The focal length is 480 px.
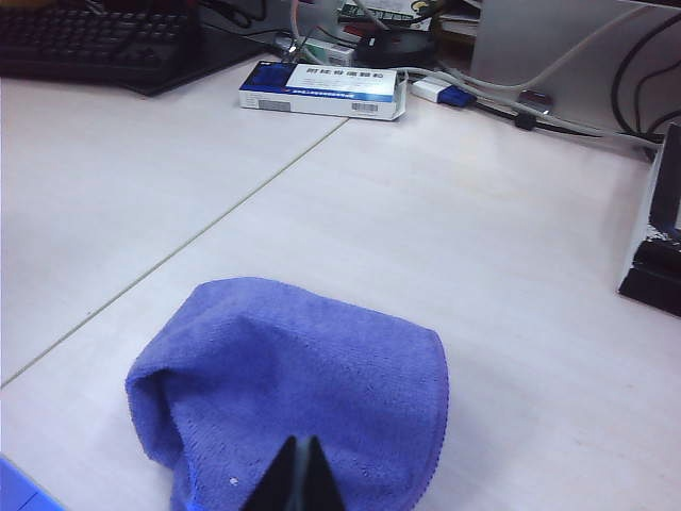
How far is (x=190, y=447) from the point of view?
235mm

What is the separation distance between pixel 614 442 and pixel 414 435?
5.35 inches

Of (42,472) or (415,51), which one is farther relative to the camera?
(415,51)

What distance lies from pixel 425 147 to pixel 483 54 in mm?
163

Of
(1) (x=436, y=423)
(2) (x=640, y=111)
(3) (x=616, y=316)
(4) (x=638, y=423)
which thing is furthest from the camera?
(2) (x=640, y=111)

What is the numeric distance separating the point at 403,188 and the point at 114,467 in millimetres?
334

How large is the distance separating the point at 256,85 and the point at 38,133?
25.0 centimetres

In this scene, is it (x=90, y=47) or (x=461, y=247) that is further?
(x=90, y=47)

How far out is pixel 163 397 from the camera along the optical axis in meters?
0.259

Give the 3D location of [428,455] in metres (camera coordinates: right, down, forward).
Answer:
(0.041, 0.100, 0.241)

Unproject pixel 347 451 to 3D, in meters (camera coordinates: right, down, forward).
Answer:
(0.000, 0.099, 0.244)

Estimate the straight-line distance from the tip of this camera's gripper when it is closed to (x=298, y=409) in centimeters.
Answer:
17.0

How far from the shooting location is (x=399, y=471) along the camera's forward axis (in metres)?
0.241

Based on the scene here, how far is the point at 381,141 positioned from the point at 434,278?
220mm

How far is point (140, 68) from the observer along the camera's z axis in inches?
23.45

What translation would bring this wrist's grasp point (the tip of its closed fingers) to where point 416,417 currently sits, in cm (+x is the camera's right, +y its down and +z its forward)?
(4.4, 4.4, 14.5)

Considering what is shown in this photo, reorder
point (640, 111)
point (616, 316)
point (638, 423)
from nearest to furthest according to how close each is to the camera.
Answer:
1. point (638, 423)
2. point (616, 316)
3. point (640, 111)

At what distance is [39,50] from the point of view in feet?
2.025

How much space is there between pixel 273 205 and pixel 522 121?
322 millimetres

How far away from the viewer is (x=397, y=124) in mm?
579

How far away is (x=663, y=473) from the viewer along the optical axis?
0.904 feet

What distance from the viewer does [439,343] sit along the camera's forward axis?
0.269 meters

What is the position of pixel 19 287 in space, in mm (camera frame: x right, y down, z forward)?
(-248, 26, 368)

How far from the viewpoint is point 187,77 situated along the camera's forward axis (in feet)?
2.106

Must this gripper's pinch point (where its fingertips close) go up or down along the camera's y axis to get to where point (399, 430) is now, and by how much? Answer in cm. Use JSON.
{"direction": "down", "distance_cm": 5.1}

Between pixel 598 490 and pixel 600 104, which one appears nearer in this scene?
pixel 598 490

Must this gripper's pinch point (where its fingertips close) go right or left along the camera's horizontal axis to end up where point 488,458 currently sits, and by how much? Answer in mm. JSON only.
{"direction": "right", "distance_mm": 91}
